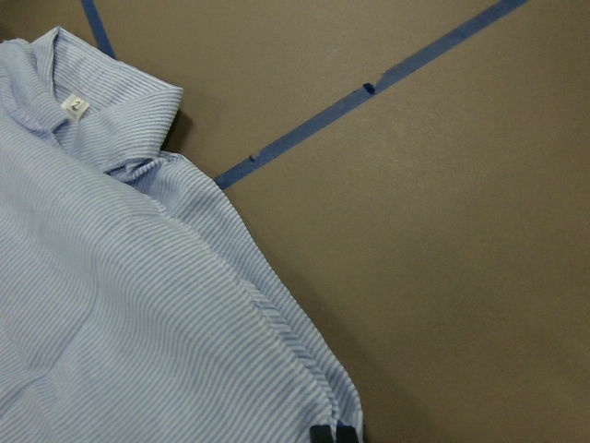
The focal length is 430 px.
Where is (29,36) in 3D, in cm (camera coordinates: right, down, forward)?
(-22.4, -15.5, 35.7)

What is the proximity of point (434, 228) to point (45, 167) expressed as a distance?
0.672 ft

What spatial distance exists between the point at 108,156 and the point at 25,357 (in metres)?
0.120

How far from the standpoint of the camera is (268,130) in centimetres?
24.2

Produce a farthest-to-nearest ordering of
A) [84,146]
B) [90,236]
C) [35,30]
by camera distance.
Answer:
[35,30]
[84,146]
[90,236]

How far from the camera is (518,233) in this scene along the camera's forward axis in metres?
0.180

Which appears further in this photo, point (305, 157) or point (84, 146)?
point (84, 146)

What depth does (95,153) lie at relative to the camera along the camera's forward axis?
26.7cm

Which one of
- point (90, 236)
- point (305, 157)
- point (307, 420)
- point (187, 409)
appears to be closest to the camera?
point (307, 420)

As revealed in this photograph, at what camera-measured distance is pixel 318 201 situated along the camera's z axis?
0.709 feet

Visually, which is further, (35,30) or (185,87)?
(35,30)

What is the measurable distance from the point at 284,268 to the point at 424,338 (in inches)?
2.79

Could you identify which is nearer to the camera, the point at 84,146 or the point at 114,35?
the point at 84,146

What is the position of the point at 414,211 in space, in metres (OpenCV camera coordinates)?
(0.055, -0.004, 0.199)

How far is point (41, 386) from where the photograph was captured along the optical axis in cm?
21.4

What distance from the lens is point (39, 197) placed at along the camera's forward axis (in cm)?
22.4

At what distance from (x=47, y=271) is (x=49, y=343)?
3.7 cm

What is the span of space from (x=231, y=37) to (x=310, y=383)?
0.223 m

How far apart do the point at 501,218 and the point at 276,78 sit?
0.149 meters

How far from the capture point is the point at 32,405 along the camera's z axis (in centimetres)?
21.1

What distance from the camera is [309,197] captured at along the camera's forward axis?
0.219 metres

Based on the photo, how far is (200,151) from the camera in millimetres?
251

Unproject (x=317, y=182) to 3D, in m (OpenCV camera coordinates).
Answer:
(0.011, -0.020, 0.220)
